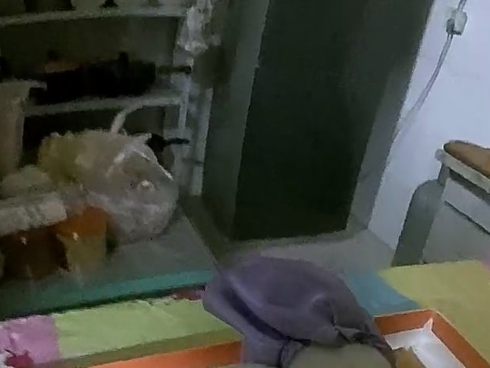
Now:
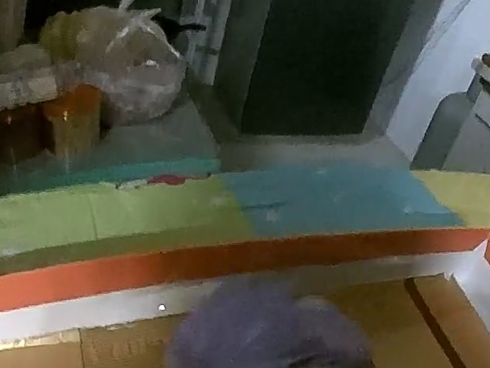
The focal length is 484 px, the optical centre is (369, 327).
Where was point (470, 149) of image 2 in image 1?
[445, 234]
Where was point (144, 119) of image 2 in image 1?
[145, 237]
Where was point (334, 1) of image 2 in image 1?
[306, 106]
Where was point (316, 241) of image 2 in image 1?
hidden
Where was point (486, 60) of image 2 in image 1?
[448, 148]
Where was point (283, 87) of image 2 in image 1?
[267, 193]
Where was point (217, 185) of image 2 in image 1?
hidden
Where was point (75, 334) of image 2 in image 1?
out of view
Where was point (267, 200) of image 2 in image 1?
hidden
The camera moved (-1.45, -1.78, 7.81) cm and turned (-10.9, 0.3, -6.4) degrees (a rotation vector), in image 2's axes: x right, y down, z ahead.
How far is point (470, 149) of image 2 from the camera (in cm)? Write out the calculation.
In image 1: (445, 234)
Lens distortion: too large to triangulate
Depth ≈ 106.2 cm
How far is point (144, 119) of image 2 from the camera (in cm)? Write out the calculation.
In image 1: (145, 237)
Lens distortion: too large to triangulate
Depth ≈ 72.9 cm
